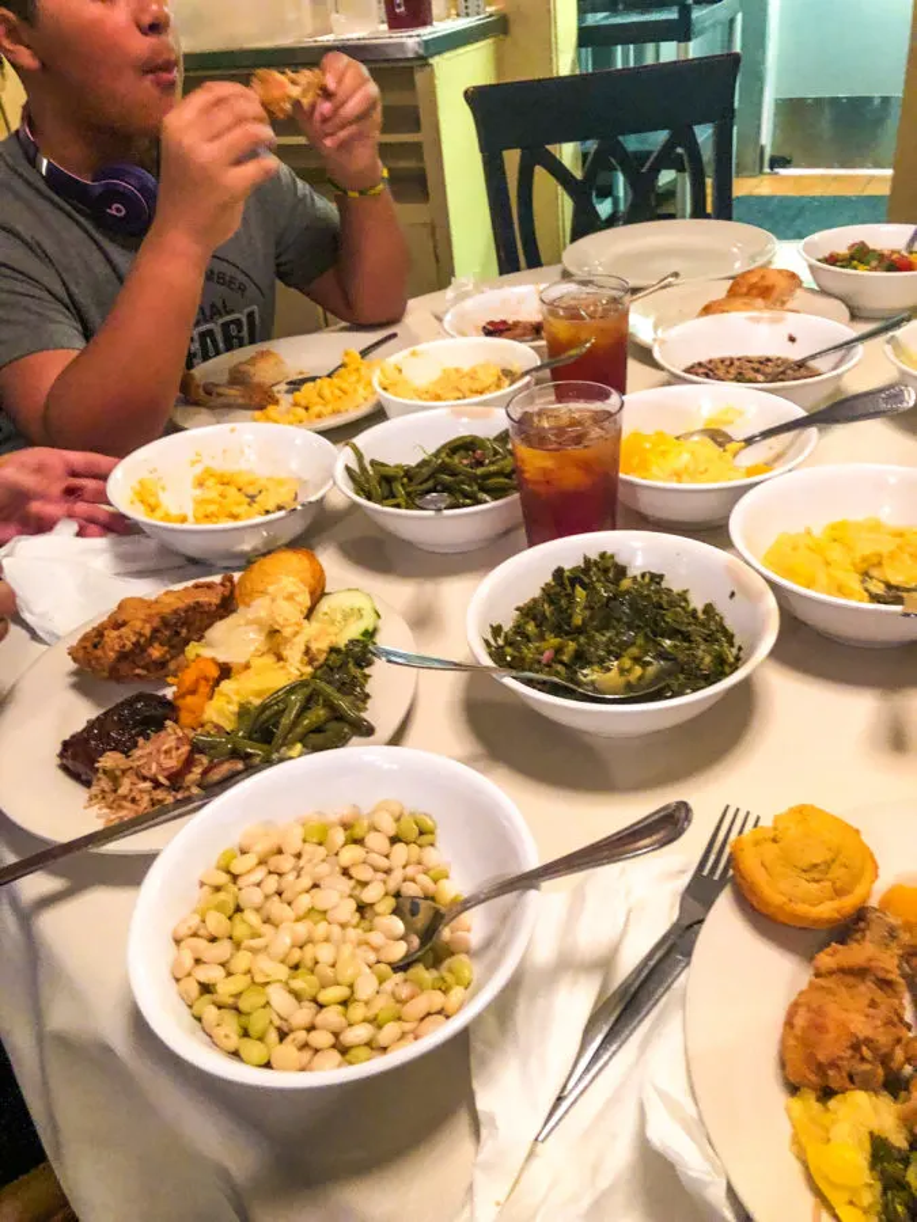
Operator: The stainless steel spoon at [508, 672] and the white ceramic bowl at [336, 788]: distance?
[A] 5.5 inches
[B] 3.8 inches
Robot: B
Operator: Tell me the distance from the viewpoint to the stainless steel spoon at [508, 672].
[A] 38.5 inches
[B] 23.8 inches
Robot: B
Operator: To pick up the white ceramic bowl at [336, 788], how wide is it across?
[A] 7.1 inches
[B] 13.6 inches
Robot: A
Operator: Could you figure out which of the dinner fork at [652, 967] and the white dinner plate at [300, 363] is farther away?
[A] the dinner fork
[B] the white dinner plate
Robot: B
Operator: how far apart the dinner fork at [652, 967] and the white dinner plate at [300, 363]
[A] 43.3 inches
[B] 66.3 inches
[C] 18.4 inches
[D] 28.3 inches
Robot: D
